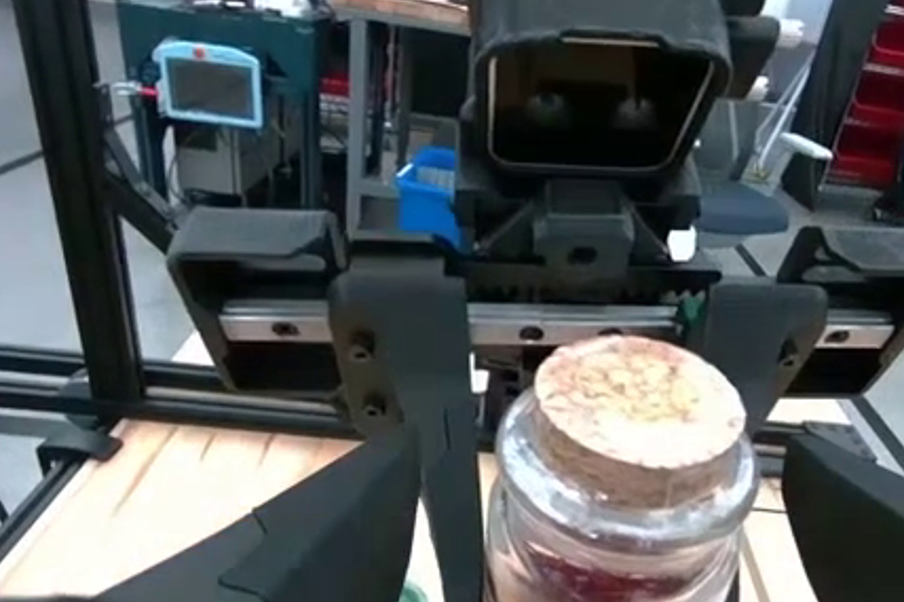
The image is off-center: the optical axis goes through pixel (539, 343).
Could you estimate the x, y, z coordinates of the jar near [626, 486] relative to the camera? I'd like them in cm, and the axes are x forward, y left, z up. -> [9.3, -1.2, -1.9]
Estimate the offset from the camera to the cork lid in cm, expressed along x forward, y left, z up. -> [9.9, -1.4, -1.0]
